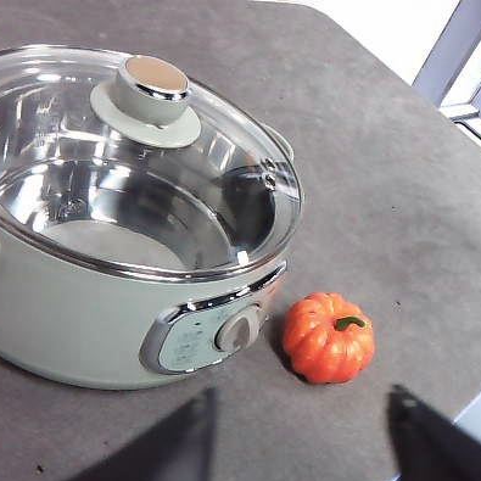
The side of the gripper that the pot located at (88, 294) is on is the left.
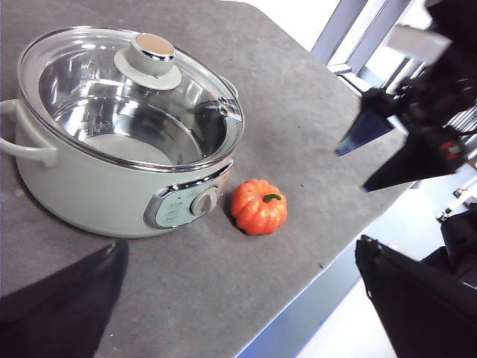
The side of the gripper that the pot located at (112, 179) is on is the left.
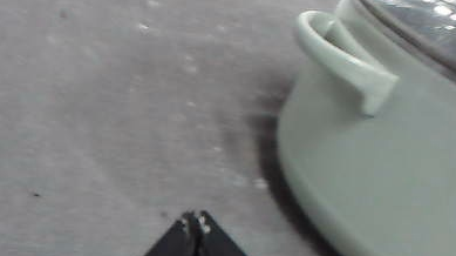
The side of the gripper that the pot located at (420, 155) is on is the right.
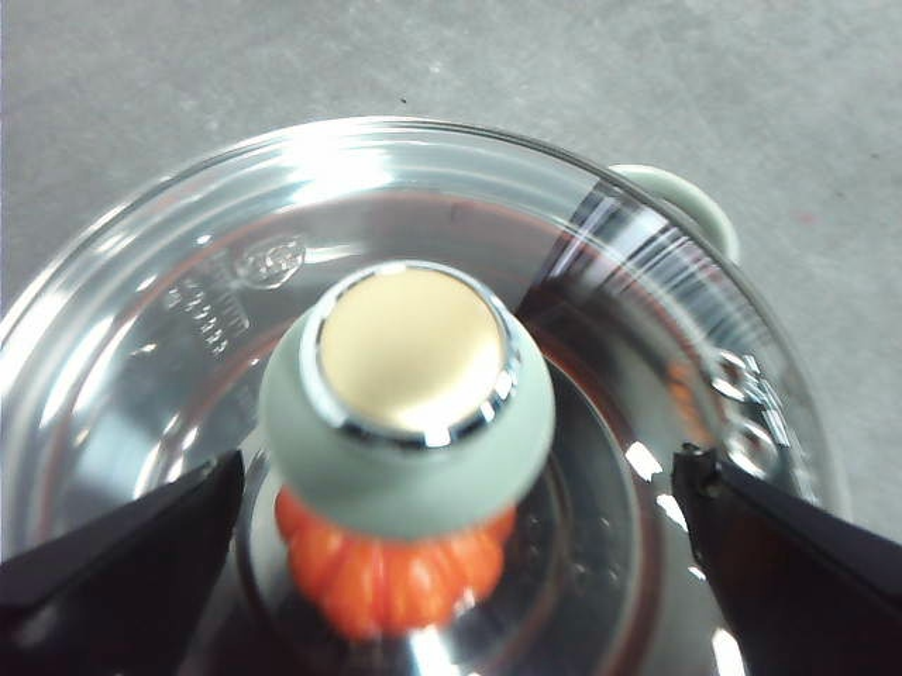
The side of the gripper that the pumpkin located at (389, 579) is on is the left.
